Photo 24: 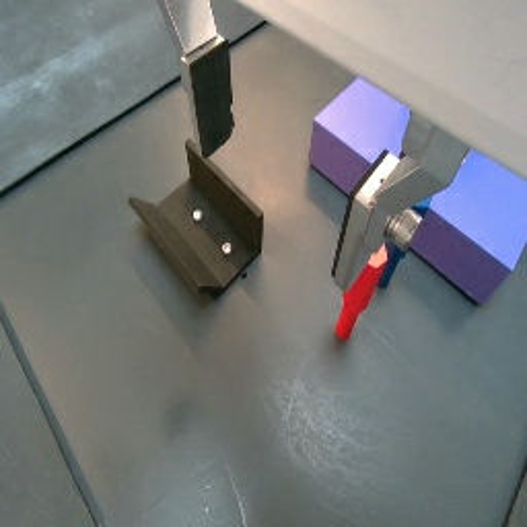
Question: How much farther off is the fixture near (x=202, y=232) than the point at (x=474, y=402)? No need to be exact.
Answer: By about 3 inches.

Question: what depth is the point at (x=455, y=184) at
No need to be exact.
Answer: The depth is 13 inches.

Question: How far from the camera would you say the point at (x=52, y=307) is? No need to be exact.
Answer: Roughly 13 inches.

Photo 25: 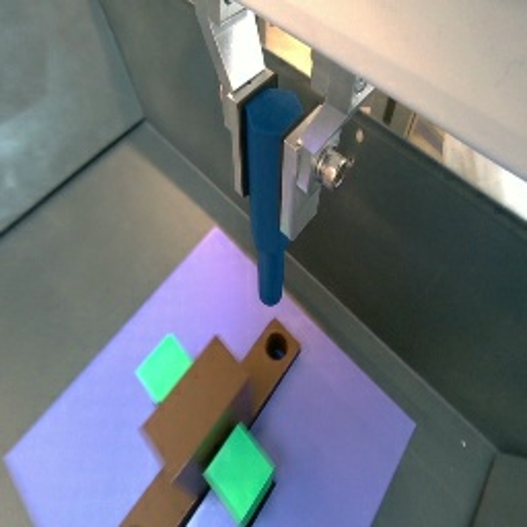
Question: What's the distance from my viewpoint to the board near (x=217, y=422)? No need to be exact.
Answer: The depth is 7 inches.

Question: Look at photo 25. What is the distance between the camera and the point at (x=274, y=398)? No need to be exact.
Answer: I'd estimate 10 inches.

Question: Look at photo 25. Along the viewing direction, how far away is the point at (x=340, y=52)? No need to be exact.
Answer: 3 inches, roughly.

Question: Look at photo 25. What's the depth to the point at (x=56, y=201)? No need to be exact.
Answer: Looks like 17 inches.

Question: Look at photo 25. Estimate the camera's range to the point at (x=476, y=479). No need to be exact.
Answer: Maybe 11 inches.

